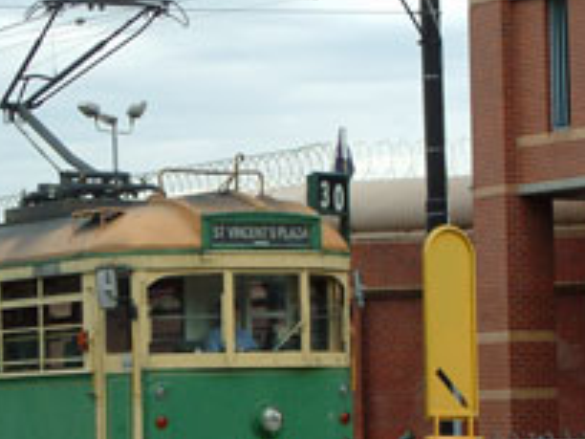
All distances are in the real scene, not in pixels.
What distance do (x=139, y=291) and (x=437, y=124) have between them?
594 cm

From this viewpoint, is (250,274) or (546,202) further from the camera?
(546,202)

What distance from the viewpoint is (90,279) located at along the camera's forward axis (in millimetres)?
18207

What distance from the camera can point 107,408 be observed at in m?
18.1

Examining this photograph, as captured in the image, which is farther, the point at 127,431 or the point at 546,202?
the point at 546,202

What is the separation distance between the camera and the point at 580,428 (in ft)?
117

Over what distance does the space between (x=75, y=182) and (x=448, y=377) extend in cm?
402

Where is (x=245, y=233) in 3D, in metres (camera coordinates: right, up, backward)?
(-0.41, -0.13, -18.45)

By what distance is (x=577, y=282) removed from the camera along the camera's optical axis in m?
36.0

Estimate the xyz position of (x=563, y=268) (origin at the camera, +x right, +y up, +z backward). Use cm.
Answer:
(465, -84, -3626)

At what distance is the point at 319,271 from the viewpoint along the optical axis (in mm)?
18849

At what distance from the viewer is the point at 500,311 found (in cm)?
3306

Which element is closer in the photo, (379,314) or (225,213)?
(225,213)

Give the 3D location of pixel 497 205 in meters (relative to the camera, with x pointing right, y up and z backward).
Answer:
(3.22, 0.22, -33.16)

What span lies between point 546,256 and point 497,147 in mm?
1912

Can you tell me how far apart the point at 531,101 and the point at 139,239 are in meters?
15.8

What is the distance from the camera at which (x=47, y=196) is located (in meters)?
20.2

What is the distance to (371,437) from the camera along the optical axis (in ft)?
117

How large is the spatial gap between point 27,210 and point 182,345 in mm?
2564

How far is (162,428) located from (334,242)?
8.17ft

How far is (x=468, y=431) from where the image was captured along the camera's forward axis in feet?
65.6
